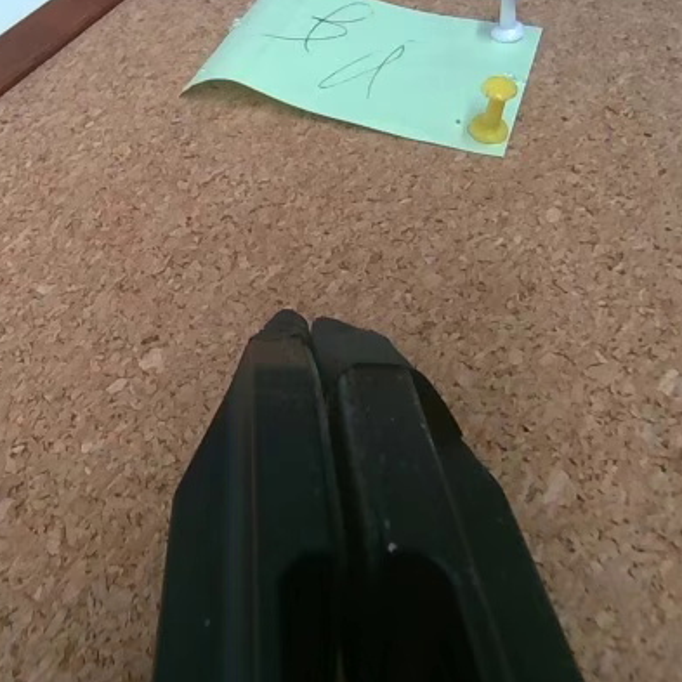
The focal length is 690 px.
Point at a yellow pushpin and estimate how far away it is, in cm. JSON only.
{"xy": [488, 127], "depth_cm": 13.5}
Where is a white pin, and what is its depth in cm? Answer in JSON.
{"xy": [507, 32], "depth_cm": 15.8}
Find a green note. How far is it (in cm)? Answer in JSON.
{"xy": [334, 52], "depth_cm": 15.9}
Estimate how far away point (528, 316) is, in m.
0.107
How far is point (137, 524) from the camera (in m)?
0.092
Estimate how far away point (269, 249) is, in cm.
12.2
